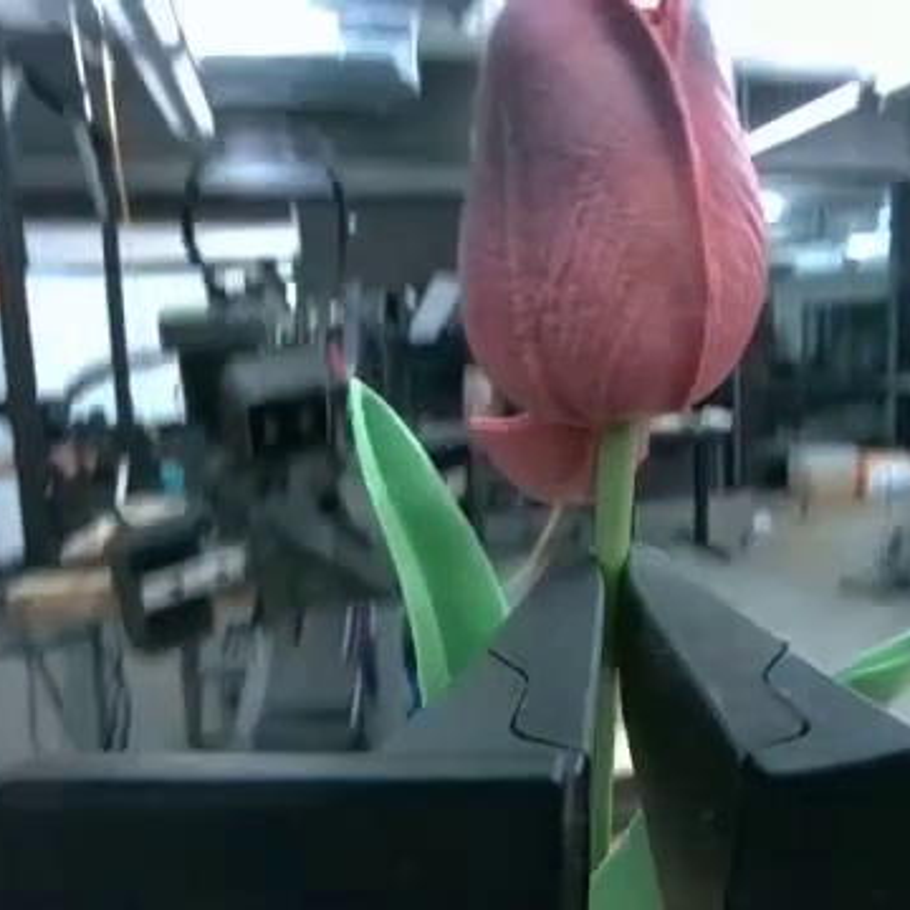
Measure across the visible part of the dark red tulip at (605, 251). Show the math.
Actual size ≈ 3.7 cm
Opposite edges: (458, 251), (764, 251)
Size in the image = 764 - 458 = 306 px
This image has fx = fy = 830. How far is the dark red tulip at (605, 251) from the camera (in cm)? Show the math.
Distance = focal length × actual size / size in the image = 830 × 3.7 / 306 = 10.0 cm
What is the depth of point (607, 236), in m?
0.094
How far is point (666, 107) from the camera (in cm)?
9.2
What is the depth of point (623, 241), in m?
0.094
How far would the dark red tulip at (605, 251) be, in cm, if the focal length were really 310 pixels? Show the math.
Distance = focal length × actual size / size in the image = 310 × 3.7 / 306 = 3.7 cm
